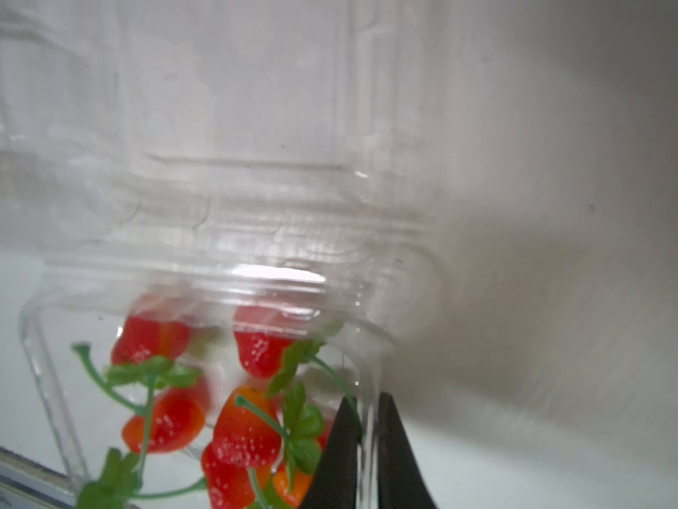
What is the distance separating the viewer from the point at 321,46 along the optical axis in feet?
0.245

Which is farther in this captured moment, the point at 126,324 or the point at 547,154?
the point at 126,324

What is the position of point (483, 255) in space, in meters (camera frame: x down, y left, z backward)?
(0.000, -0.043, -0.083)

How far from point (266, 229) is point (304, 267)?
16 millimetres

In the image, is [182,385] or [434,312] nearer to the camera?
[434,312]

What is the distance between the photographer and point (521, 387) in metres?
0.093

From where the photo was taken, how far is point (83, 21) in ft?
0.274

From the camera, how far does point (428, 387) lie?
0.099m

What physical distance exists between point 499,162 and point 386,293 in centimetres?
4.8

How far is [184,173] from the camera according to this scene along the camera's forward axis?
0.090 meters

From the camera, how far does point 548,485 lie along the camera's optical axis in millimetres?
101

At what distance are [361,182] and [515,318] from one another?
6.2cm

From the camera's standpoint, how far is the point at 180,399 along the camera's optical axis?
112mm

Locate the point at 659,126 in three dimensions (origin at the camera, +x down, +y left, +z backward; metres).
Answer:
(-0.030, -0.081, -0.066)

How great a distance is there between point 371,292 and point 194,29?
0.279ft

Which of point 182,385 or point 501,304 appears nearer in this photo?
point 501,304

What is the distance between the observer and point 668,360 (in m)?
0.081
